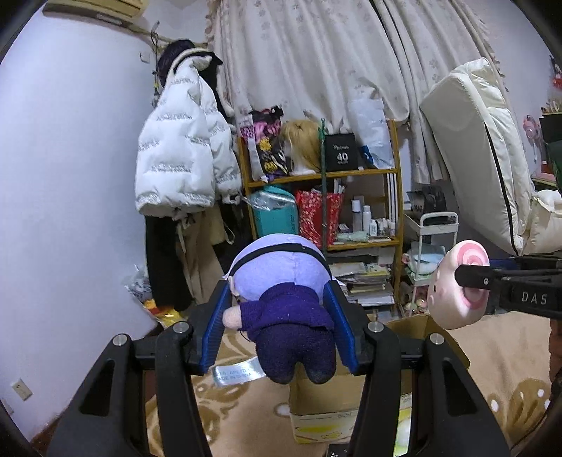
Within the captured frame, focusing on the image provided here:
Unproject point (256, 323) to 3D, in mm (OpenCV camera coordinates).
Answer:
(-10, 43, 92)

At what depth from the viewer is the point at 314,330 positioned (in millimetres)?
86

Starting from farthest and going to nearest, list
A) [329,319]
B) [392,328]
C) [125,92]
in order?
[125,92] → [392,328] → [329,319]

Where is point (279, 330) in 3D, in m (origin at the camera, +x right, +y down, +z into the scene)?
(0.001, 0.043, 0.086)

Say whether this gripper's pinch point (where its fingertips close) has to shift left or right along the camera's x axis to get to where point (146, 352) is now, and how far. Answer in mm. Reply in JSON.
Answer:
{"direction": "left", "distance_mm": 49}

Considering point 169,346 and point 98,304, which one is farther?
point 98,304

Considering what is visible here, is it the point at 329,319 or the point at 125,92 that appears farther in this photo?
the point at 125,92

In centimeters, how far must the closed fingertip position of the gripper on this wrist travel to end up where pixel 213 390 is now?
35.4

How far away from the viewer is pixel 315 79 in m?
0.918

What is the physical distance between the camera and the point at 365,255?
102.2 cm

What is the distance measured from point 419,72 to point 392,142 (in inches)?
21.89

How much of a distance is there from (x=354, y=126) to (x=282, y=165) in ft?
1.259

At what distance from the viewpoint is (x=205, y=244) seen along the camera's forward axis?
0.958 m

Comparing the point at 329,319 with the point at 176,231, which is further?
the point at 176,231

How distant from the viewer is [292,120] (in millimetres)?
1015

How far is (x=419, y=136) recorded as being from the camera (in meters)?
0.868

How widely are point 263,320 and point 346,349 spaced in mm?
39

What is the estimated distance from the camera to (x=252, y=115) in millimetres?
809

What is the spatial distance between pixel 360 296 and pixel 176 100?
1207 mm

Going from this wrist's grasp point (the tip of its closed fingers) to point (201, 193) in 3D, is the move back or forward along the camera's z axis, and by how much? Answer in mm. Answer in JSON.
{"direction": "forward", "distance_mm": 555}

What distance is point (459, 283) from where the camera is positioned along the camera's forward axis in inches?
5.23

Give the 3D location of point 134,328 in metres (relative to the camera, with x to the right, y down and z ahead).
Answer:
(-0.756, 0.524, 0.866)

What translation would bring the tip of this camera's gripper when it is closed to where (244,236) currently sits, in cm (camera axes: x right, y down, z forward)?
(-17.4, 0.6, 100.6)

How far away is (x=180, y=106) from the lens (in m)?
0.650

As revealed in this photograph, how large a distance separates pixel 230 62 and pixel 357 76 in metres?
0.720

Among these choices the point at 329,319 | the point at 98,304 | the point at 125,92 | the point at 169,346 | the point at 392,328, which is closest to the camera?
the point at 169,346

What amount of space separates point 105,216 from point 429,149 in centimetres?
162.7
